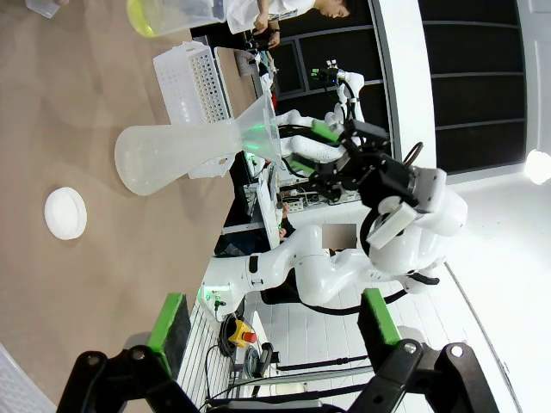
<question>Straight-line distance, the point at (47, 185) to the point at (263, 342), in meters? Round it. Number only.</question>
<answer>1.2</answer>
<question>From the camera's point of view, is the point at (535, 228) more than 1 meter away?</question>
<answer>yes</answer>
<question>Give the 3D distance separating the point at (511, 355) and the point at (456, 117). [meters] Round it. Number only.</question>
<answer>3.7</answer>
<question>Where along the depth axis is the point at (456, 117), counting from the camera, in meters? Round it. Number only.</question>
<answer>4.2</answer>
